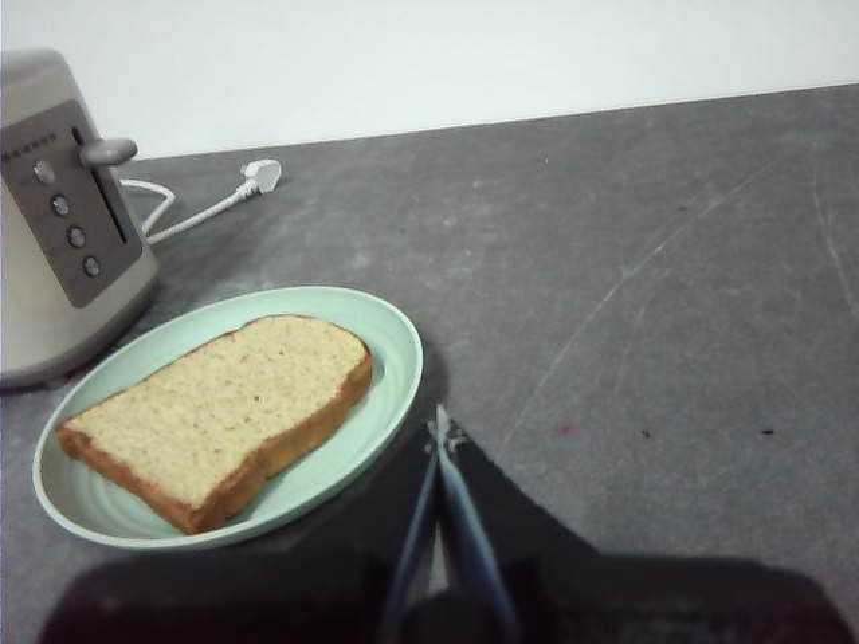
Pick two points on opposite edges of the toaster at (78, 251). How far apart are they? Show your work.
Physical size ≈ 18.0 cm
Endpoints: (78, 89), (78, 365)
Size in pixels = 365 − 89 = 276 px
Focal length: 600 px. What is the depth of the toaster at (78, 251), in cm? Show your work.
Depth = focal length × physical size / size in pixels = 600 × 18.0 / 276 = 39.1 cm
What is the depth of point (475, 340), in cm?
37.2
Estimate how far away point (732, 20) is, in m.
0.638
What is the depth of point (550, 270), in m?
0.427
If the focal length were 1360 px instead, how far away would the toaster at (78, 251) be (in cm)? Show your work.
Depth = focal length × physical size / size in pixels = 1360 × 18.0 / 276 = 88.7 cm
